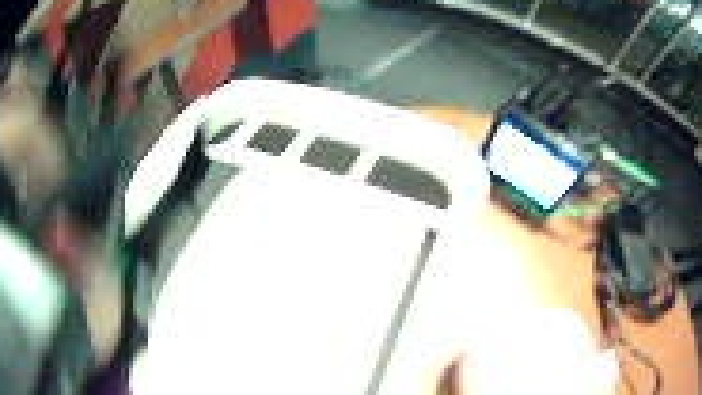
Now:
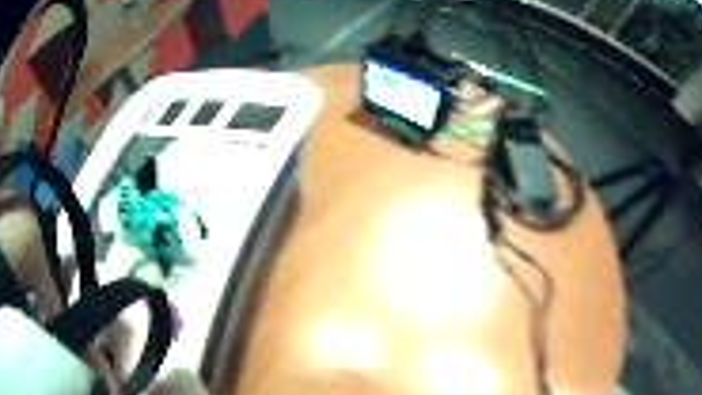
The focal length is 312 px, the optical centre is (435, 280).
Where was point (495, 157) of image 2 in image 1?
[607, 244]
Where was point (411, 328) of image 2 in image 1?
out of view
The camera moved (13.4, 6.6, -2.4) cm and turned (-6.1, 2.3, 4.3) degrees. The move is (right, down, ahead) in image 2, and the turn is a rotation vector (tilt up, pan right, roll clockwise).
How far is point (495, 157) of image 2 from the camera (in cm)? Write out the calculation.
Same point in image 1: (607, 244)
Lens distortion: too large to triangulate
Depth by eye ≈ 43.0 cm
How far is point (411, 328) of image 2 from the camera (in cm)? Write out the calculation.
Same point in image 1: out of view, so can't triangulate
Depth by eye ≈ 34.2 cm
